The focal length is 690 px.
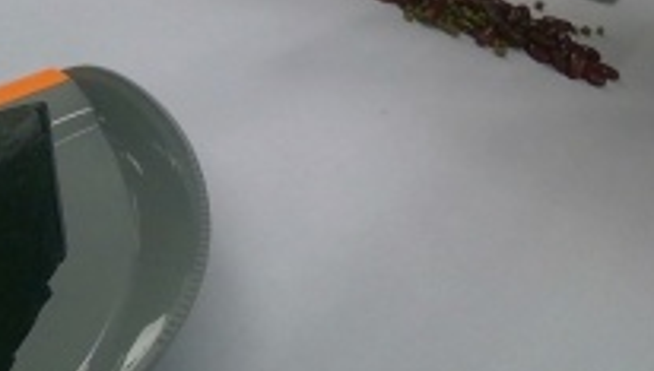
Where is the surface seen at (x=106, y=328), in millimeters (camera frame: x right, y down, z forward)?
(-64, 41, 204)

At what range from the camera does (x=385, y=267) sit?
0.776 feet

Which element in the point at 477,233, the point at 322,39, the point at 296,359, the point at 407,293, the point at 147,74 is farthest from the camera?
the point at 322,39

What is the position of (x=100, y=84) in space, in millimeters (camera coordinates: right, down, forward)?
(-85, -38, 254)

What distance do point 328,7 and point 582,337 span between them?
0.20m

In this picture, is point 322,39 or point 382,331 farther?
point 322,39

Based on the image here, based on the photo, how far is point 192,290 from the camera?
0.18 meters

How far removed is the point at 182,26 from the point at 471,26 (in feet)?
0.48

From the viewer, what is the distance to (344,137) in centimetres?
27.9

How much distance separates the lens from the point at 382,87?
30.6cm

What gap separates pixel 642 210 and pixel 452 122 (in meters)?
0.08

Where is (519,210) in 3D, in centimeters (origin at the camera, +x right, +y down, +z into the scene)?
(7.3, 0.9, 26.5)

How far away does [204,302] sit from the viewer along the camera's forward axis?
216mm

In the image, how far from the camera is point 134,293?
0.21m

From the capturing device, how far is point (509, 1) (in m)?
0.38

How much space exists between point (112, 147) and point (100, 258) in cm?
4.6

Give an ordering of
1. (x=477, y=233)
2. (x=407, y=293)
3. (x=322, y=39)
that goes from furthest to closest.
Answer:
(x=322, y=39) > (x=477, y=233) > (x=407, y=293)

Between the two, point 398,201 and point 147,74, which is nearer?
point 398,201

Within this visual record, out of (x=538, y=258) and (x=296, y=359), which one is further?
(x=538, y=258)

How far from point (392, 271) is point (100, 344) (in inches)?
3.73

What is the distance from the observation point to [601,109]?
321 mm

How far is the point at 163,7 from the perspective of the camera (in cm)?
32.3

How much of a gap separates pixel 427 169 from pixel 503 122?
0.05 meters
